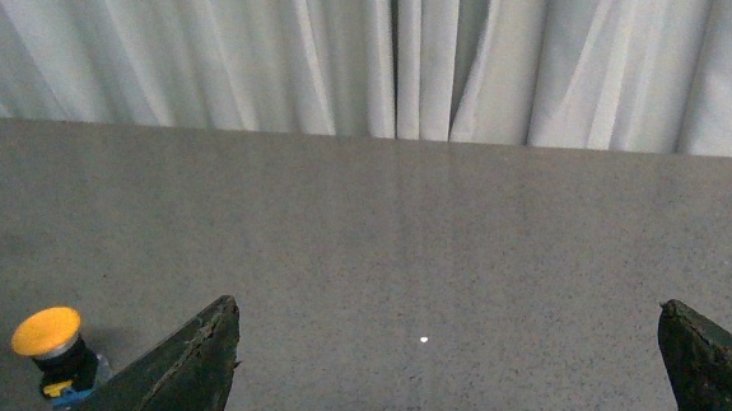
Q: Tool tip moves 8.9 centimetres along its heading. Still short of the yellow button @ (43, 332) afterwards?
A: yes
Q: Left/right offset of the yellow button @ (43, 332) with respect to the end effector, in cm?
A: left by 24.1 centimetres
